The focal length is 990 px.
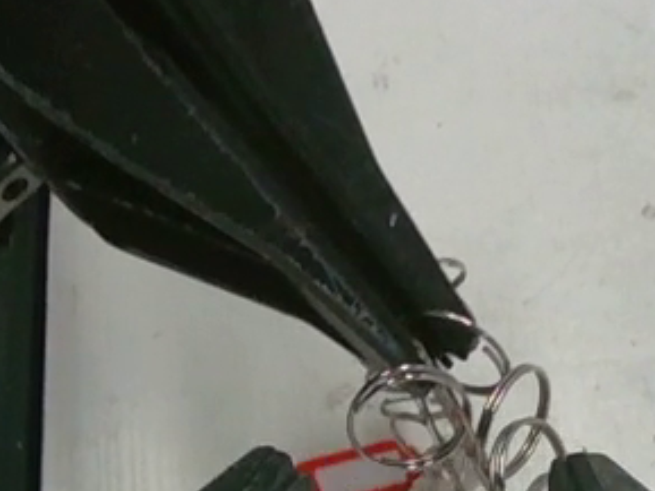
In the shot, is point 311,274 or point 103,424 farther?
point 103,424

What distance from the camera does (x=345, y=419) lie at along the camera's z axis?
34.6cm

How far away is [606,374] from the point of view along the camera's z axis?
1.168 ft

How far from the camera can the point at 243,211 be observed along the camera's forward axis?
0.159 metres

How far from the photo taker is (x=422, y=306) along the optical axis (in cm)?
17.3

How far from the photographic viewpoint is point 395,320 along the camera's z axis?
175 millimetres

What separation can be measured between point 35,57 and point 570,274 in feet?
0.898

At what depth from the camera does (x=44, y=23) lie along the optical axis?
141mm

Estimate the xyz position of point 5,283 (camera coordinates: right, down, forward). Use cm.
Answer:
(-12.2, 1.6, 39.6)

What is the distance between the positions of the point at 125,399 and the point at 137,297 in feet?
0.136

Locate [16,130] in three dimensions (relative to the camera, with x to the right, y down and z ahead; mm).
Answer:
(-49, -18, 167)

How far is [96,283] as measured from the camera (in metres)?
0.394

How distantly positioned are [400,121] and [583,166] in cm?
7.9

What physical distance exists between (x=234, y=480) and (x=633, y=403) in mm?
258

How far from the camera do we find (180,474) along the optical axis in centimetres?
35.3

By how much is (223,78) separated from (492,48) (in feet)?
0.974

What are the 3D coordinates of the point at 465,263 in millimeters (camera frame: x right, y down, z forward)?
(55, 7, 385)

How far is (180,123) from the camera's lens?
153mm

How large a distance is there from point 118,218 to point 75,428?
0.634 ft
